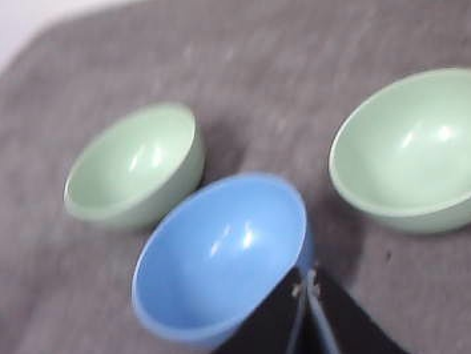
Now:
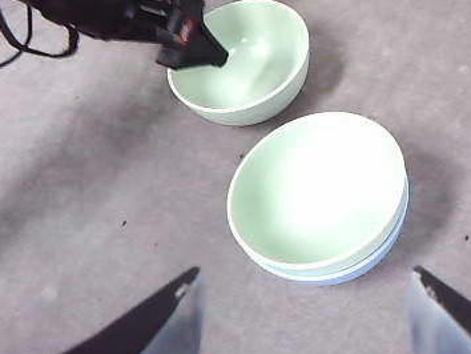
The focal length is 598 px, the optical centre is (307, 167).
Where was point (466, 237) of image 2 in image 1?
[387, 257]
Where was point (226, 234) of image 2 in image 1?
[144, 338]
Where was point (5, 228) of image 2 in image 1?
out of view
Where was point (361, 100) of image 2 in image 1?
[264, 171]
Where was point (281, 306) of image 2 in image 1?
out of view
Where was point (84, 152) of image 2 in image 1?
out of view
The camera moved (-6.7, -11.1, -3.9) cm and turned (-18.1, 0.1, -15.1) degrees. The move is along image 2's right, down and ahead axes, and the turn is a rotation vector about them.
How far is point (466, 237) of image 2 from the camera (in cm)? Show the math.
Match in image 1: (387, 257)
Lens distortion: small
Corrected for the turn = (387, 257) rotated by (18.1, -0.1, 15.1) degrees = (385, 86)
Disparity in y = 86 - 237 = -151 px
Pixels from centre = 86 - 167 = -81 px
Depth = (focal length * move down - pixels from centre * move ahead) / disparity = (598 * (-11.1) - (-81) * (-3.9)) / (-151) = (-6637.8 - 315.9) / (-151) = -6953.7 / (-151) = 46.1 cm
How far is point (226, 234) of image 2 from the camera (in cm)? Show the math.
Match in image 1: (144, 338)
Lens distortion: small
Corrected for the turn = (144, 338) rotated by (18.1, -0.1, 15.1) degrees = (134, 100)
Disparity in y = 100 - 234 = -134 px
Pixels from centre = 100 - 167 = -67 px
Depth = (focal length * move down - pixels from centre * move ahead) / disparity = (598 * (-11.1) - (-67) * (-3.9)) / (-134) = (-6637.8 - 261.3) / (-134) = -6899.1 / (-134) = 51.5 cm
